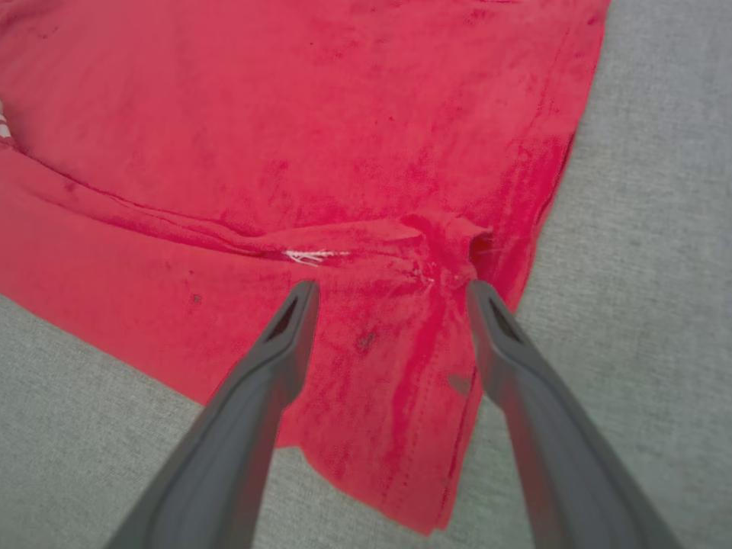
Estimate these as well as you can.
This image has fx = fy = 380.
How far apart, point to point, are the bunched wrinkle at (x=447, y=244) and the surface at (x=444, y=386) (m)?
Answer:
0.052 m
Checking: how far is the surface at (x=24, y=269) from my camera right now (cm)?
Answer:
19.6 cm
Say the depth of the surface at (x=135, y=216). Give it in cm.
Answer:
18.5 cm
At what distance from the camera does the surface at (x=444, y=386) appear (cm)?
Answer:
13.2 cm
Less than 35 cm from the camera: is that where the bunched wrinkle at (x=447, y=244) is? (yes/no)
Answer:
yes
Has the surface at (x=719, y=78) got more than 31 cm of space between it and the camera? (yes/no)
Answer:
no
